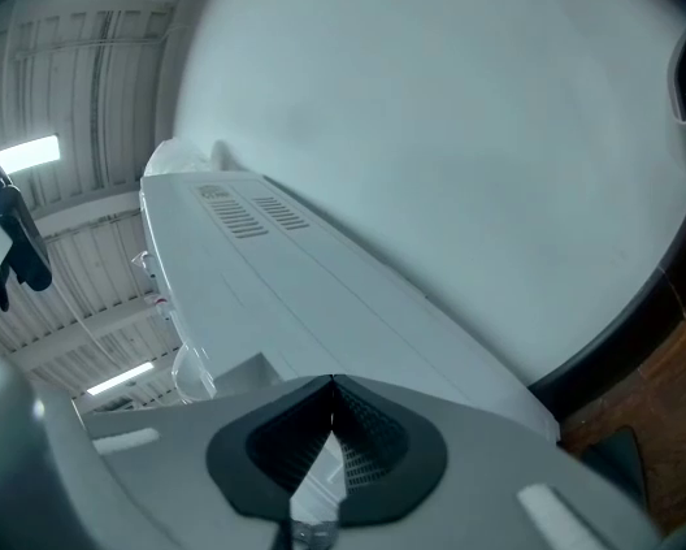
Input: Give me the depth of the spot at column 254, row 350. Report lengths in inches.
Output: 5.3
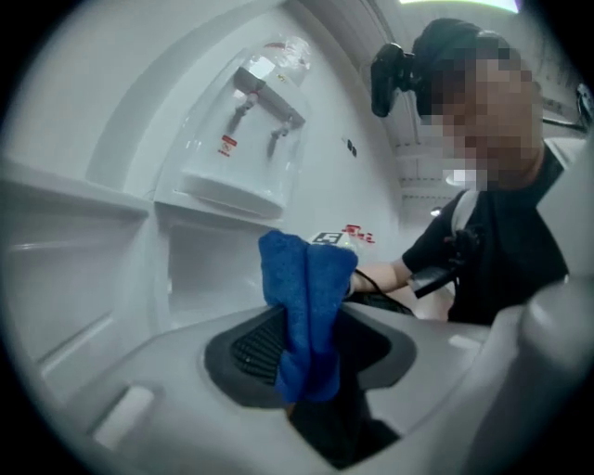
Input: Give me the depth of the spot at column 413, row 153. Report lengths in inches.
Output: 106.5
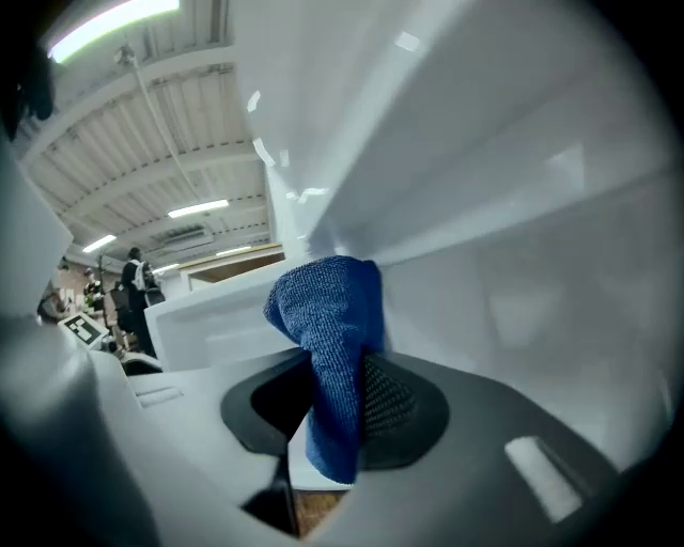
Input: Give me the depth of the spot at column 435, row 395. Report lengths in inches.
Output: 1.8
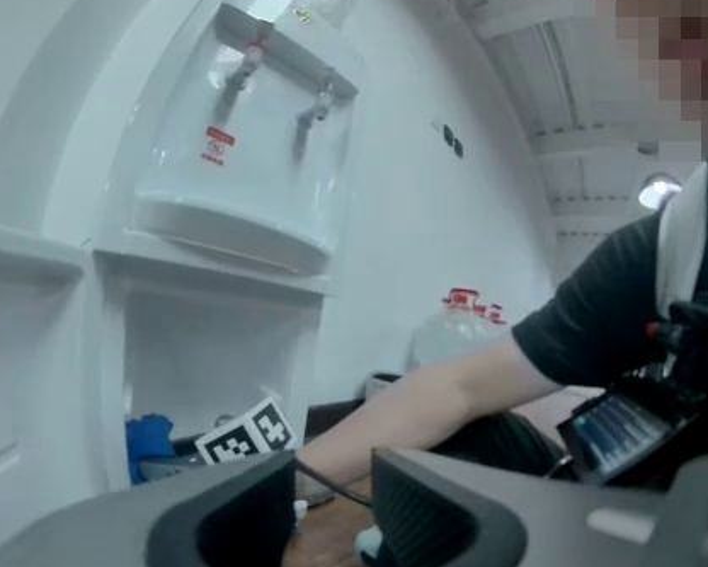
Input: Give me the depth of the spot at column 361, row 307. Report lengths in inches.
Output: 31.8
